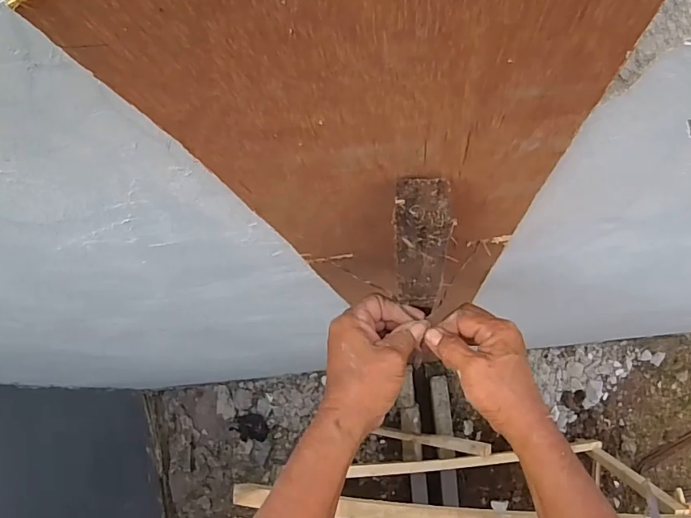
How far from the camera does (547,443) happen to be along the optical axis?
0.37 m

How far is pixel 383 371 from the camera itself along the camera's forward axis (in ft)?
1.29

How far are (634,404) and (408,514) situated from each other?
180.9 centimetres

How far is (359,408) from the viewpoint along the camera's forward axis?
0.39 meters

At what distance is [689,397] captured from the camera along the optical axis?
2.23m

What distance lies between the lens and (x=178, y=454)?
7.978 feet

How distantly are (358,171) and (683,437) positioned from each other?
9.205 ft

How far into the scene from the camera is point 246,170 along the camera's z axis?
272 millimetres

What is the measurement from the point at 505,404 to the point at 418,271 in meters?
0.14

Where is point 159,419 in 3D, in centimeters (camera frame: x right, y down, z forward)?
(-100.9, 81.2, 243.4)

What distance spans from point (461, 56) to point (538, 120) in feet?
0.25

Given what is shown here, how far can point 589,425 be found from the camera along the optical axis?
2.25 meters

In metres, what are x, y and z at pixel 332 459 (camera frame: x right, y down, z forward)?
(-0.011, 0.153, 0.363)

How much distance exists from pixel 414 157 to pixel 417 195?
0.097 feet

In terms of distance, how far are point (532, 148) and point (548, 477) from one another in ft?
0.86

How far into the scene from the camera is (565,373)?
7.574 feet

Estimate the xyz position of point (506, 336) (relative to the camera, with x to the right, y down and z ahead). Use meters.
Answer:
(0.139, 0.065, 0.413)

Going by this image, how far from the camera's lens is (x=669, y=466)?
2.16 meters
